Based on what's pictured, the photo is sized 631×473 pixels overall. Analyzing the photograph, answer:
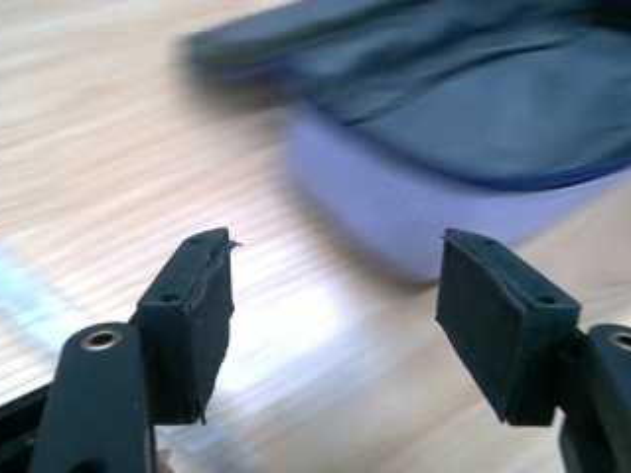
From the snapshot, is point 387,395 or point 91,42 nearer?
point 387,395

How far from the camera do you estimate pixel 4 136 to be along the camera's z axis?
20.7 centimetres

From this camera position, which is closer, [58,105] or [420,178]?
[420,178]

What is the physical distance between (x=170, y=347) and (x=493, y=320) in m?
0.057

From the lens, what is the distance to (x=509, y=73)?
0.736 ft

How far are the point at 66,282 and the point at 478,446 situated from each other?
146 mm

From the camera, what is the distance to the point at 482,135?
0.198m

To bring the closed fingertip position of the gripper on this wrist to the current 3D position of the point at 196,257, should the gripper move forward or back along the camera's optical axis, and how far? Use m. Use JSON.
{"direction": "back", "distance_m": 0.029}

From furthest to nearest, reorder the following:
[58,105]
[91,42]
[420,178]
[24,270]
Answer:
[91,42]
[58,105]
[24,270]
[420,178]

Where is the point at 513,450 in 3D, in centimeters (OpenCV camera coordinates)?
(5.4, 5.9, 11.9)

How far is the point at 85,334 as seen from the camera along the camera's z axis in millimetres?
66

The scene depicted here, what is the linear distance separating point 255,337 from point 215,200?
6.6 centimetres

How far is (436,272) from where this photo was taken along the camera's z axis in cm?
14.4

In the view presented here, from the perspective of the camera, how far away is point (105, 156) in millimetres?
196

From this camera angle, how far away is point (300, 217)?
6.74 inches

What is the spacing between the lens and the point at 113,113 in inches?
8.57

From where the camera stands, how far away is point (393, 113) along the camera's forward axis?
20.9 centimetres

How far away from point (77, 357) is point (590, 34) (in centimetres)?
29.3

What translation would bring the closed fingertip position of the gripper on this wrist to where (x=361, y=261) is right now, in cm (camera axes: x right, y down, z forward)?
(1.3, 0.1, 4.4)

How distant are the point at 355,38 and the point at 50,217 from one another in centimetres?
15.9

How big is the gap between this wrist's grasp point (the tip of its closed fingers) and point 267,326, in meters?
0.041

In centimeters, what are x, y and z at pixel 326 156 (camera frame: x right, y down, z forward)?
(0.3, -2.6, 14.2)

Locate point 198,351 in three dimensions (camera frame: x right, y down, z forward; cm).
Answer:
(-2.1, 2.0, 7.4)

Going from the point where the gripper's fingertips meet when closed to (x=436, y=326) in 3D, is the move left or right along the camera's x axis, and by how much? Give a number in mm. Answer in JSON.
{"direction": "right", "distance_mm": 36}

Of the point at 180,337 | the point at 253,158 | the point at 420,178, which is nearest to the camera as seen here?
the point at 180,337

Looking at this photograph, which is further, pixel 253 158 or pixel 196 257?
pixel 253 158

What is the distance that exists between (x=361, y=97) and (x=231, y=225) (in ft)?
0.309
